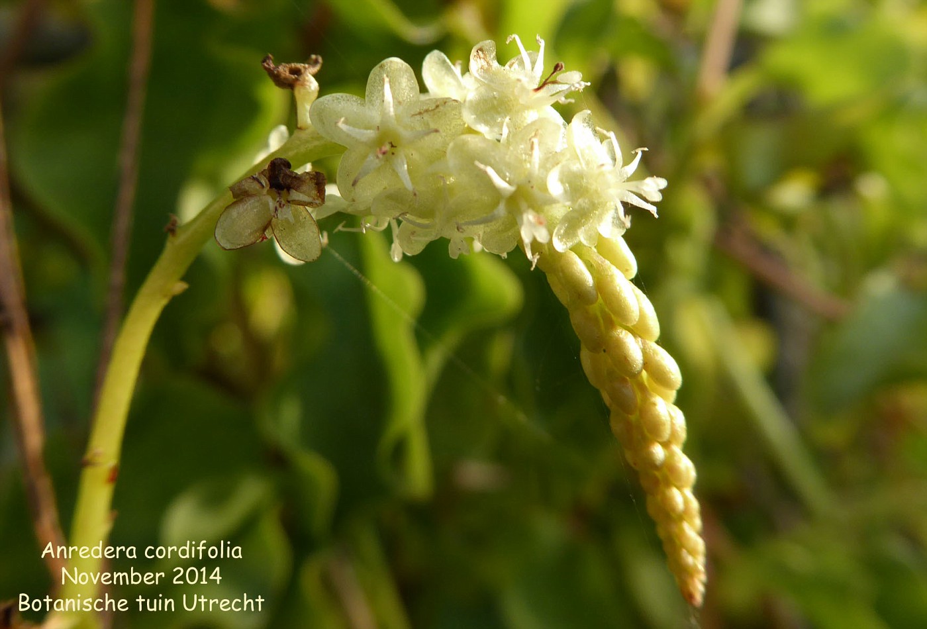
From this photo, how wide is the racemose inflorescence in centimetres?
Roughly 1.3cm
